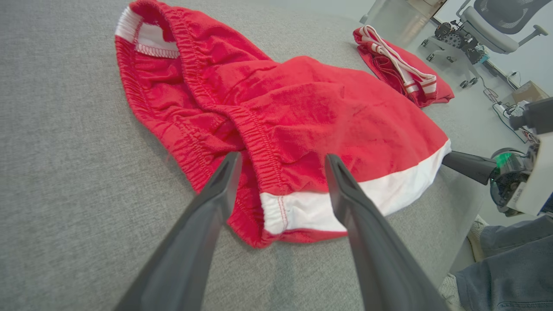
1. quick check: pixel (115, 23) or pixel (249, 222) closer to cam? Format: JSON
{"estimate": "pixel (249, 222)"}
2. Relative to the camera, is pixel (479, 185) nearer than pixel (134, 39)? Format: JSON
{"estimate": false}
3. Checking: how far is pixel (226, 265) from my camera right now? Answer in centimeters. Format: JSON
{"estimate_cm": 11.7}
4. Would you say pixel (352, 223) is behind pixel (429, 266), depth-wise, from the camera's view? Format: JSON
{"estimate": false}
